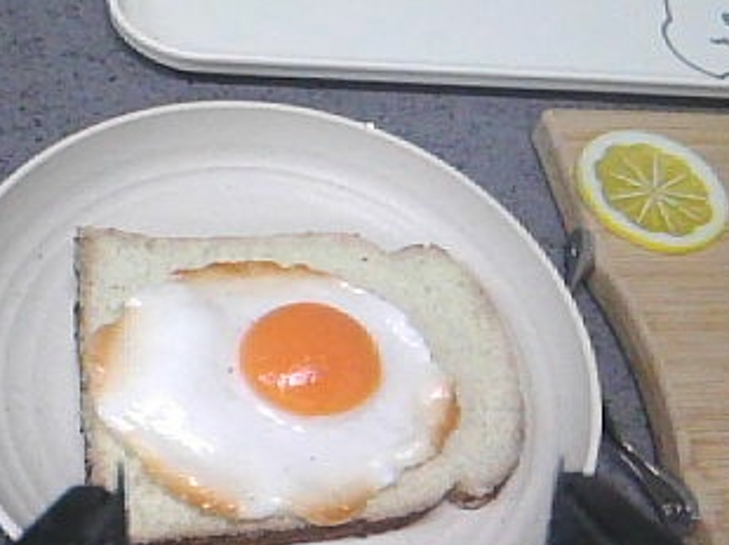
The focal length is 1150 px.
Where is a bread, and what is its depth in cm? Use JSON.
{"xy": [419, 278], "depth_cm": 37.7}
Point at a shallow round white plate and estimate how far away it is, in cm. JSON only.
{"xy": [217, 165], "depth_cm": 40.2}
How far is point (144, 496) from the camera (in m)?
0.31
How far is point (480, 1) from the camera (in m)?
0.51
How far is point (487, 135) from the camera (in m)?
0.46
